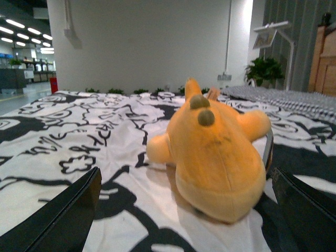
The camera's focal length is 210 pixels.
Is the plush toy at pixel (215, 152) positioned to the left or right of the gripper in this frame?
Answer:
right
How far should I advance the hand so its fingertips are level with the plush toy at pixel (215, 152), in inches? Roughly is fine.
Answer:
around 3 inches
